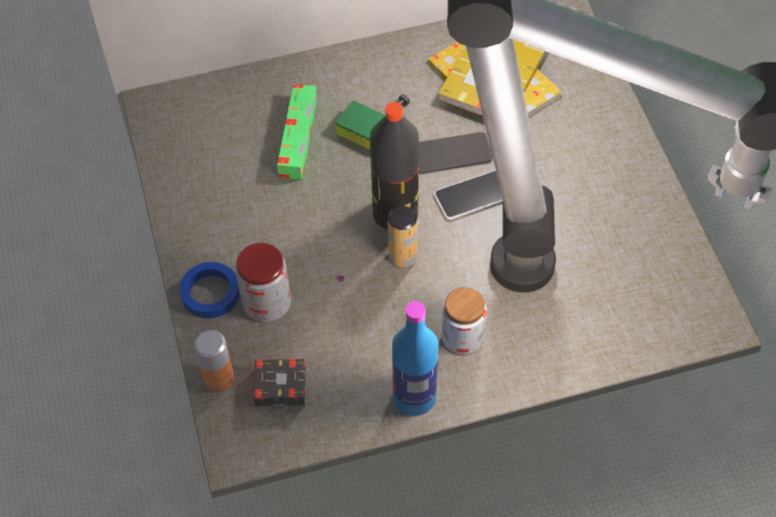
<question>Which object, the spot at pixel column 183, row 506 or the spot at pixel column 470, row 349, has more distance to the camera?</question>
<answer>the spot at pixel column 183, row 506</answer>
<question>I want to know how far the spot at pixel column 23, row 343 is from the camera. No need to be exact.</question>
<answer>approximately 317 centimetres</answer>
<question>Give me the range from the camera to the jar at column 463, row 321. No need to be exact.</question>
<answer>approximately 221 centimetres</answer>
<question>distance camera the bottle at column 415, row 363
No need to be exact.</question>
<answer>approximately 209 centimetres</answer>
